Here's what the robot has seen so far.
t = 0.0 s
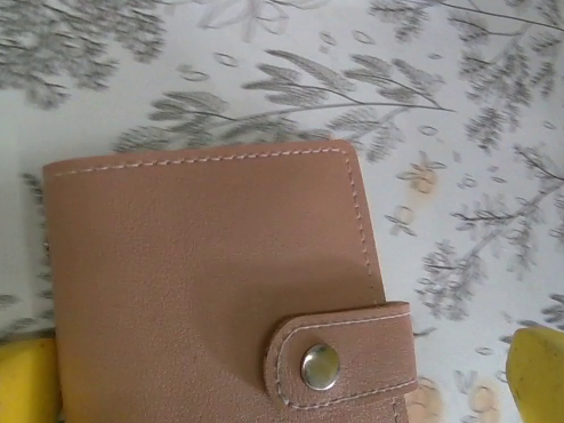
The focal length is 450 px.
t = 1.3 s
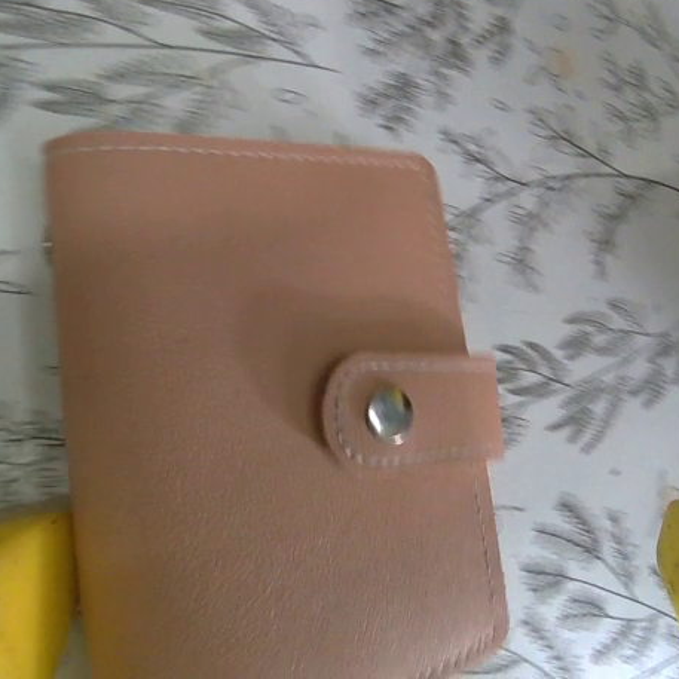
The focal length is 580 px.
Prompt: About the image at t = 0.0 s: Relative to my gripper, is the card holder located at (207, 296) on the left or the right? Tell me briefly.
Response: The card holder located at (207, 296)? left.

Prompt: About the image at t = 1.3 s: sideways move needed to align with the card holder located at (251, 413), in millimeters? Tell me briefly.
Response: 20 mm to the left or so.

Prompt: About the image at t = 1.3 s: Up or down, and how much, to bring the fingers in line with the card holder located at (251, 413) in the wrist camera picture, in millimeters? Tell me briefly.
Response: 16 mm up relative to the gripper axis.

